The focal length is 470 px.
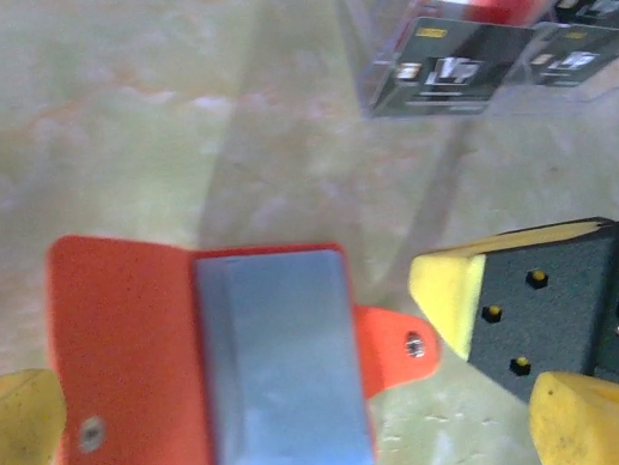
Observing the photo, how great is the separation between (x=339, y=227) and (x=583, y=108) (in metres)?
0.235

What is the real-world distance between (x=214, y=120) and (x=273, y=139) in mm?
29

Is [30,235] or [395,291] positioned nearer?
[30,235]

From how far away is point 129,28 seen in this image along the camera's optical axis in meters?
0.195

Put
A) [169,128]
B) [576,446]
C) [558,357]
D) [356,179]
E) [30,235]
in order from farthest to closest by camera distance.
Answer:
[356,179] > [169,128] > [30,235] > [558,357] > [576,446]

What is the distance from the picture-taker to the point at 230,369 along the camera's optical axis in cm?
17.6

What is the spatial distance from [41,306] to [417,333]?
0.531ft

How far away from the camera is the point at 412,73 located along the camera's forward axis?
234mm

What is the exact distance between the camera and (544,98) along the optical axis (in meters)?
0.321

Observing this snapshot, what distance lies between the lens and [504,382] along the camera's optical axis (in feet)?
0.490

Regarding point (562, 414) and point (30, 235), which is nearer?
point (562, 414)

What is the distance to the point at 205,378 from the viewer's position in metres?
0.172

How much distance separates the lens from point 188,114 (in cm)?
20.1

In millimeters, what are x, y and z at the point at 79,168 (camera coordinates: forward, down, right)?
(176, -25, -88)

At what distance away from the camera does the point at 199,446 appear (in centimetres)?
16.2

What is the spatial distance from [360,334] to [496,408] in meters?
0.096

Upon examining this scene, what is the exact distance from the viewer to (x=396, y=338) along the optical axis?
0.224m

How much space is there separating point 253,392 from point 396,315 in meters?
0.082

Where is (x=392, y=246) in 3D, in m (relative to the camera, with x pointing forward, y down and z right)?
(0.240, 0.007, 0.041)

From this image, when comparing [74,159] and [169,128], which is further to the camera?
[169,128]

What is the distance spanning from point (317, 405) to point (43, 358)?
10.1cm

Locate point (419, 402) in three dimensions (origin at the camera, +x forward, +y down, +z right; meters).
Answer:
(0.231, 0.081, 0.053)

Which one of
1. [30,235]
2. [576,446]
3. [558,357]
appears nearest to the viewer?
[576,446]
